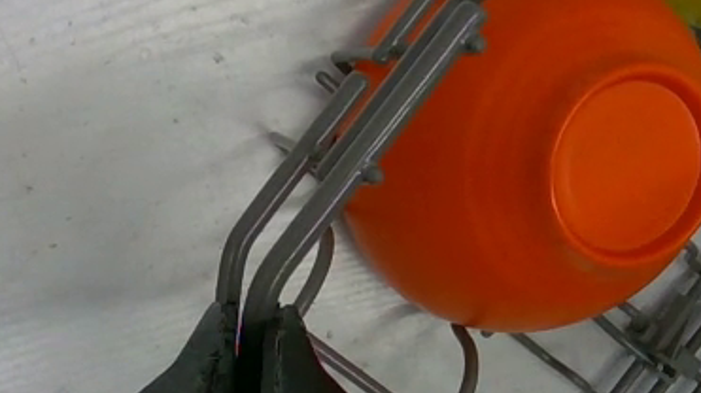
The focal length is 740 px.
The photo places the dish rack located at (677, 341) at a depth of 25.8 cm.
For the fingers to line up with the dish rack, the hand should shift 14.5 cm to the right.
